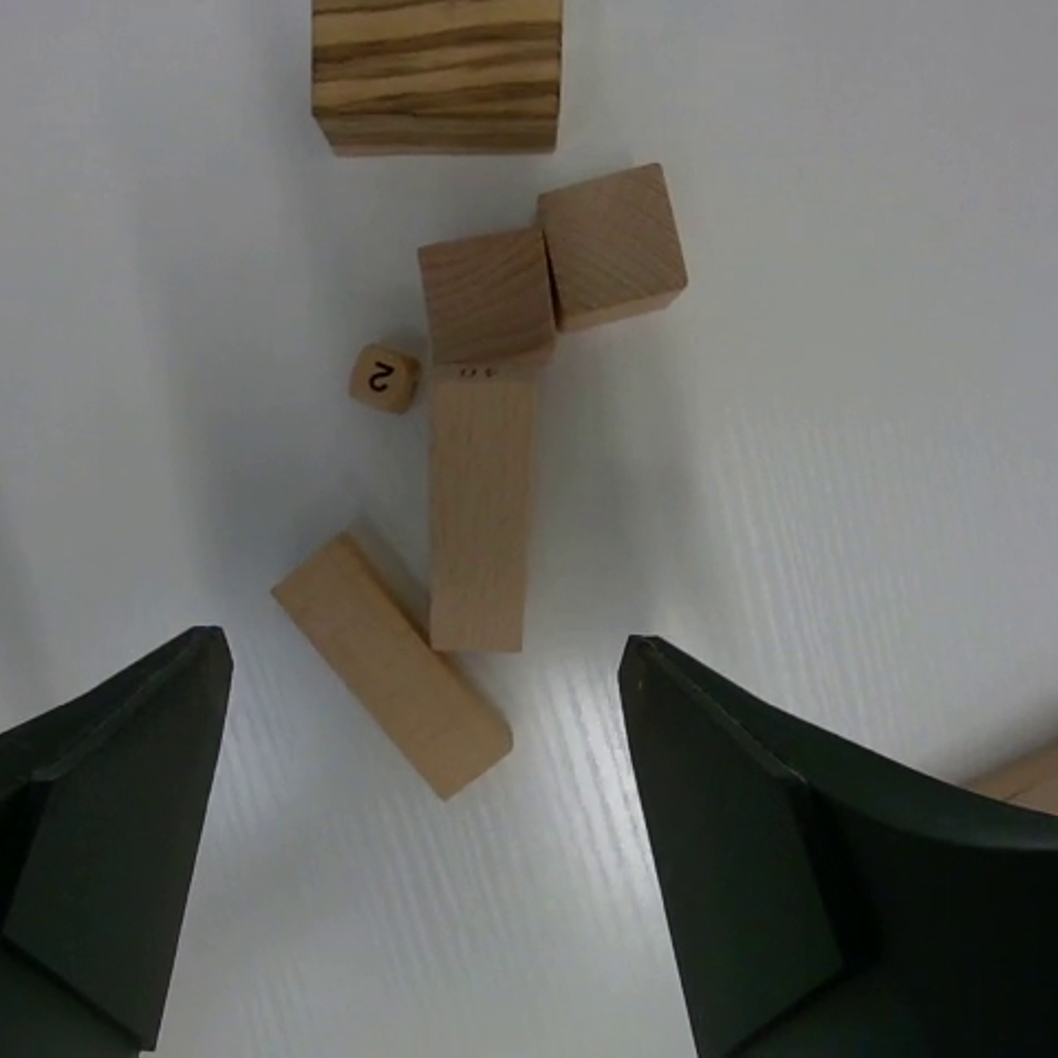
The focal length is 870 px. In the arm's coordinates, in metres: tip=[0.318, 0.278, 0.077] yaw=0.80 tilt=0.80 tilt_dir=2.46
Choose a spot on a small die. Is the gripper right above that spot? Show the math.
Small die: pixel (389, 378)
Spot straight below the gripper: (443, 608)
Offset right in the image ≈ -0.014 m
Offset up in the image ≈ 0.059 m
Image right, in the arm's axes = (cos(yaw), sin(yaw)) = (cos(0.80), sin(0.80)) = (0.697, 0.717)
Image up, in the arm's axes = (-sin(yaw), cos(yaw)) = (-0.717, 0.697)
Move = offset right × image right + offset up × image up = -0.014 × (0.697, 0.717) + 0.059 × (-0.717, 0.697) = (-0.052, 0.031) m
Target = tip + move = (0.318, 0.278) + (-0.052, 0.031) = (0.266, 0.309) m
Distance to move = √((-0.052)² + 0.031²) = 0.061 m
Lined up (within 0.02 m)? 0.061 ≥ 0.02, so no
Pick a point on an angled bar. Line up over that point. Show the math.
Angled bar: pixel (389, 662)
Spot straight below the gripper: (443, 608)
Offset right in the image ≈ -0.015 m
Offset up in the image ≈ -0.015 m
Image right, in the arm's axes = (cos(yaw), sin(yaw)) = (cos(0.80), sin(0.80)) = (0.697, 0.717)
Image up, in the arm's axes = (-sin(yaw), cos(yaw)) = (-0.717, 0.697)
Move = offset right × image right + offset up × image up = -0.015 × (0.697, 0.717) + (-0.015) × (-0.717, 0.697) = (0.000, -0.021) m
Target = tip + move = (0.318, 0.278) + (0.000, -0.021) = (0.318, 0.257) m
Distance to move = √(0.000² + (-0.021)²) = 0.021 m
Already lined up (within 0.02 m)? 0.021 ≥ 0.02, so no
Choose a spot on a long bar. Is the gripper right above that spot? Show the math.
Long bar: pixel (483, 505)
Spot straight below the gripper: (443, 608)
Offset right in the image ≈ 0.010 m
Offset up in the image ≈ 0.027 m
Image right, in the arm's axes = (cos(yaw), sin(yaw)) = (cos(0.80), sin(0.80)) = (0.697, 0.717)
Image up, in the arm's axes = (-sin(yaw), cos(yaw)) = (-0.717, 0.697)
Move = offset right × image right + offset up × image up = 0.010 × (0.697, 0.717) + 0.027 × (-0.717, 0.697) = (-0.012, 0.026) m
Target = tip + move = (0.318, 0.278) + (-0.012, 0.026) = (0.306, 0.304) m
Distance to move = √((-0.012)² + 0.026²) = 0.029 m
Lined up (within 0.02 m)? 0.029 ≥ 0.02, so no
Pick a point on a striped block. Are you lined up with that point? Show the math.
Striped block: pixel (433, 78)
Spot straight below the gripper: (443, 608)
Offset right in the image ≈ -0.002 m
Offset up in the image ≈ 0.127 m
Image right, in the arm's axes = (cos(yaw), sin(yaw)) = (cos(0.80), sin(0.80)) = (0.697, 0.717)
Image up, in the arm's axes = (-sin(yaw), cos(yaw)) = (-0.717, 0.697)
Move = offset right × image right + offset up × image up = -0.002 × (0.697, 0.717) + 0.127 × (-0.717, 0.697) = (-0.092, 0.087) m
Target = tip + move = (0.318, 0.278) + (-0.092, 0.087) = (0.226, 0.365) m
Distance to move = √((-0.092)² + 0.087²) = 0.127 m
Lined up (within 0.02 m)? 0.127 ≥ 0.02, so no
